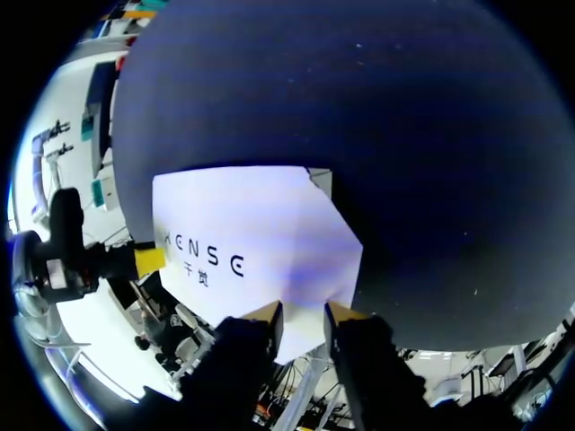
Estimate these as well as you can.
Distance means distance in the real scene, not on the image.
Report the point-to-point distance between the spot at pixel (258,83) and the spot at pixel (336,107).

About 2.9 inches apart.

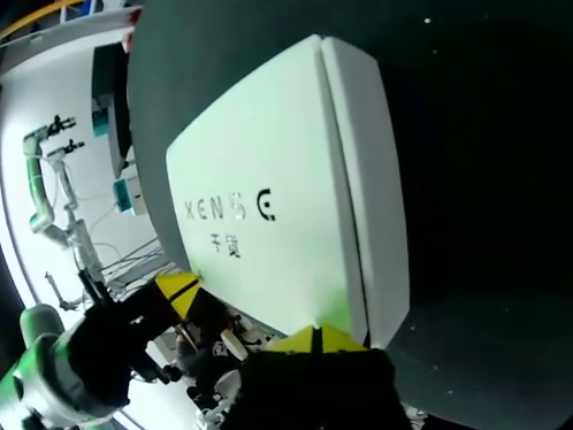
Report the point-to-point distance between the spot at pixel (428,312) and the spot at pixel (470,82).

About 4.9 inches apart.

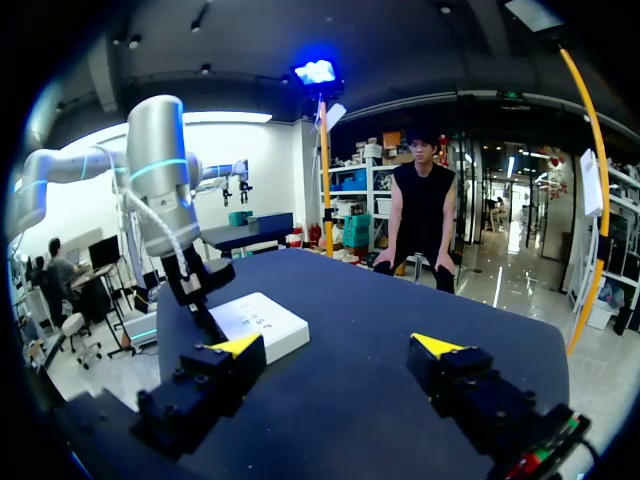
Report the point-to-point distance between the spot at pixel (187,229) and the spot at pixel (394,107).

About 142.3 inches apart.

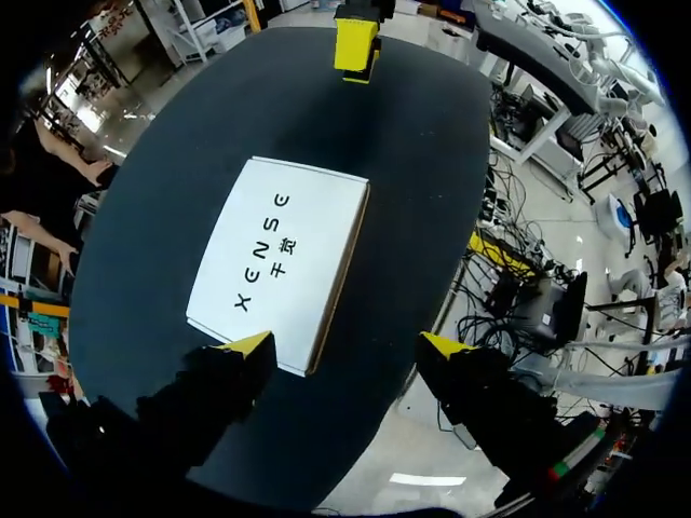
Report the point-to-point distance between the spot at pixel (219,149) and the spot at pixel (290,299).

About 10.2 inches apart.

